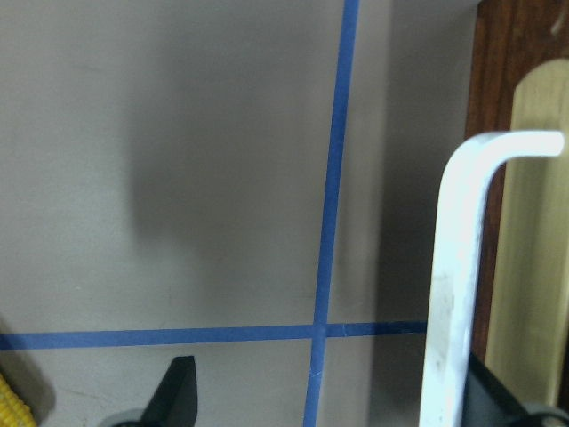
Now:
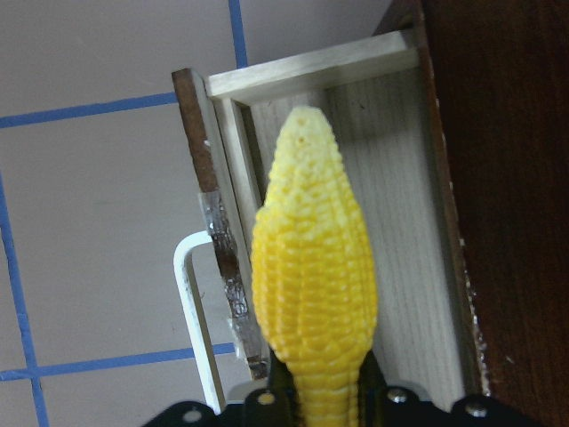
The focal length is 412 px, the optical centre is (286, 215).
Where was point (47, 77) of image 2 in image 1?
out of view
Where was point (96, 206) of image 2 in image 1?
[75, 73]
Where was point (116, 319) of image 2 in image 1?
[73, 270]
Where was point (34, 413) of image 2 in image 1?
out of view
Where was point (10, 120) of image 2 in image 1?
out of view
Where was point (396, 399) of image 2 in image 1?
on the gripper
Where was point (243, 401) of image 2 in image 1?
on the gripper
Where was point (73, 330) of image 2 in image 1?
out of view
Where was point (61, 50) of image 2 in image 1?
out of view
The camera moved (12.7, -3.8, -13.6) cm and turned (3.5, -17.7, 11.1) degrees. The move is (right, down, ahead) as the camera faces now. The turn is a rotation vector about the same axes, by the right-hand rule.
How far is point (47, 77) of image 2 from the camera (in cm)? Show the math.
Same point in image 1: out of view, so can't triangulate
Estimated depth: about 37.8 cm
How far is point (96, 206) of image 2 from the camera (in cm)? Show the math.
Same point in image 1: (75, 73)
Lens distortion: small
With the camera's turn undone = (75, 73) rotated by (-3.5, 17.7, -11.1) degrees = (201, 140)
Parallax in x = 201 - 96 = 105 px
Pixels from centre = 201 - 286 = -85 px
Depth = (focal length * move right - pixels from centre * move ahead) / parallax = (412 * 12.7 - (-85) * (-13.6)) / 105 = (5232.4 - 1156) / 105 = 4076.4 / 105 = 38.8 cm
